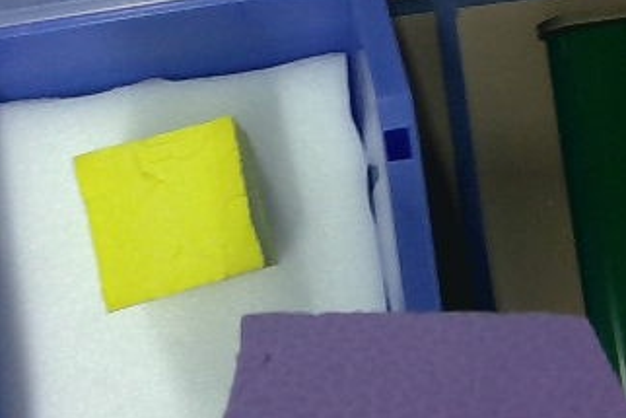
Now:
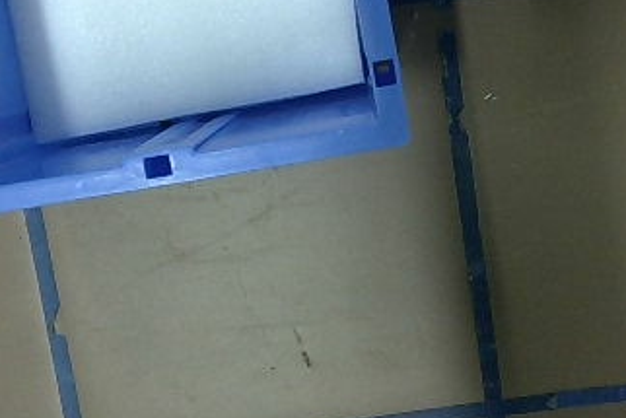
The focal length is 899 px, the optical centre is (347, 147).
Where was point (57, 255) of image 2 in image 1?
out of view
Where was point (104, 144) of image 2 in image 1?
out of view
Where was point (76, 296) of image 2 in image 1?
out of view
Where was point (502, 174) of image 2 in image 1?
out of view
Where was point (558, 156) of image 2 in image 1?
out of view
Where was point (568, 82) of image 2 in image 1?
out of view
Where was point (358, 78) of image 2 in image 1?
out of view
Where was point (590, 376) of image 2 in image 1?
out of view
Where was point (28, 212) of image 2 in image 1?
out of view
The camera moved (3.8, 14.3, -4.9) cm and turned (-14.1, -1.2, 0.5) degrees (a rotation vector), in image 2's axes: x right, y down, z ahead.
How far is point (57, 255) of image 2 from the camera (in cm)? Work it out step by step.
Match in image 1: out of view, so can't triangulate
Depth by eye ≈ 50.5 cm
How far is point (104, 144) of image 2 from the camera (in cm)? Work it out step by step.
Match in image 1: out of view, so can't triangulate
Depth by eye ≈ 44.5 cm
